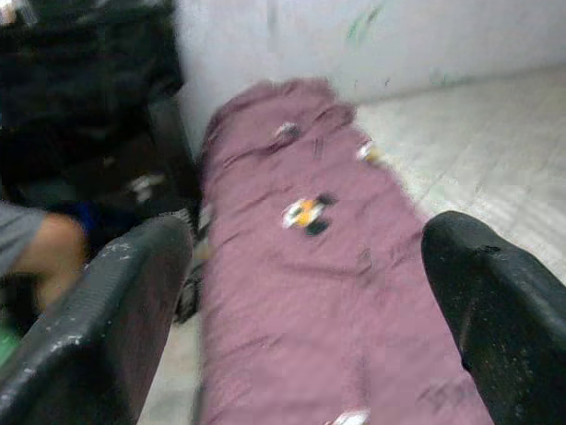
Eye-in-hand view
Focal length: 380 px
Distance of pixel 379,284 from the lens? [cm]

about 58.1 cm

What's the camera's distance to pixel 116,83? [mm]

about 884 mm

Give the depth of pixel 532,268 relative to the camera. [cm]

about 6.7 cm

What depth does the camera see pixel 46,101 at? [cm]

about 89.8 cm

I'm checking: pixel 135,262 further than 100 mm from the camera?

no

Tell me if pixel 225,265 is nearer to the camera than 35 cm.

no

